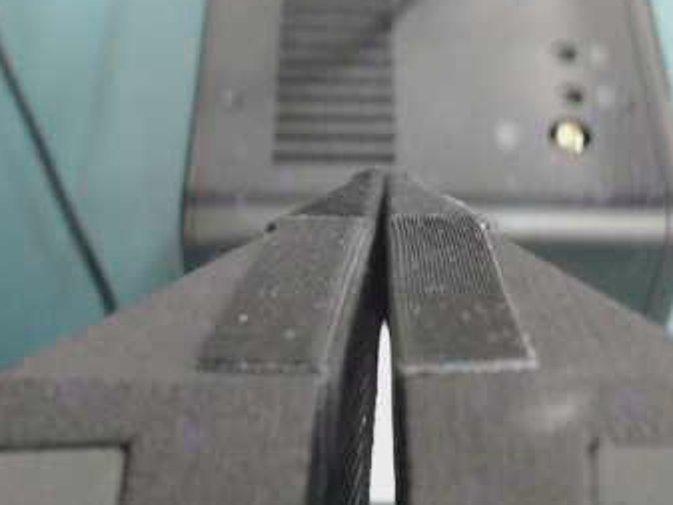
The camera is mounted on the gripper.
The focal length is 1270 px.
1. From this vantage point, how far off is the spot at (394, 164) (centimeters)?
roughly 30.3 centimeters
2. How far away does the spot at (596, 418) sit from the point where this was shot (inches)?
roughly 3.3 inches
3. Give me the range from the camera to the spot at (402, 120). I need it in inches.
roughly 12.3 inches
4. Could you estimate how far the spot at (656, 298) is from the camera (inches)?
roughly 12.4 inches
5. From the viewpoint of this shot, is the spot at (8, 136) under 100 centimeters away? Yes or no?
yes
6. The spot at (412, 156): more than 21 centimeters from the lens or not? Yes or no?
yes
